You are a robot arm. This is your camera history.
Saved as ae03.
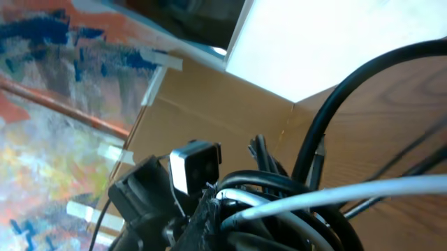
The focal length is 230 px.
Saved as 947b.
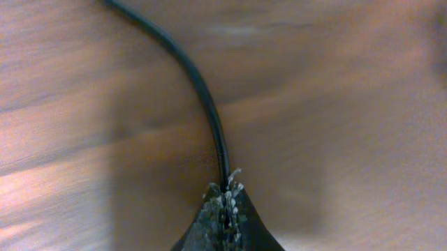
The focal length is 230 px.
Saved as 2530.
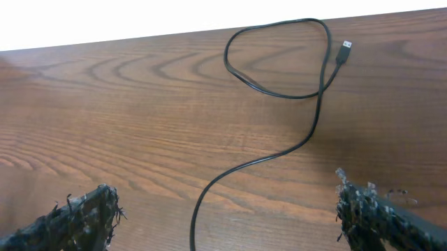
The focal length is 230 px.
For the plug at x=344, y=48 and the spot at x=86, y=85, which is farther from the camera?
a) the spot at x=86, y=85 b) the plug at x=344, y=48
a)
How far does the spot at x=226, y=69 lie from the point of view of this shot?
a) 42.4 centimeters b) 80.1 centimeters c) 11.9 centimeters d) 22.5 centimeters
a)
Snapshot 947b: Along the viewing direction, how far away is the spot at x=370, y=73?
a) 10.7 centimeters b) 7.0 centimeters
a)
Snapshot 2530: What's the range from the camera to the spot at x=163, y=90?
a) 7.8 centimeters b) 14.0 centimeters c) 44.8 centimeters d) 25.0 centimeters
c)
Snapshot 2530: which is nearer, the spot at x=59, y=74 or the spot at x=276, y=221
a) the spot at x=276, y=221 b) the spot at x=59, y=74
a)
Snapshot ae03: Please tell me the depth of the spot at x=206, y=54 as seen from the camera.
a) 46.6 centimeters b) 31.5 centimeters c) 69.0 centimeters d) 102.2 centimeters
d)
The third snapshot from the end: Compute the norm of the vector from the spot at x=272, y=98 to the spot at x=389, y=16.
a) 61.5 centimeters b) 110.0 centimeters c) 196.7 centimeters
a)
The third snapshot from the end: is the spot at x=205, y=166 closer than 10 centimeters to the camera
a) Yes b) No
b)
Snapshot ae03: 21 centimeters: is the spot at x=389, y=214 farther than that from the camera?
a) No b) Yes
b)
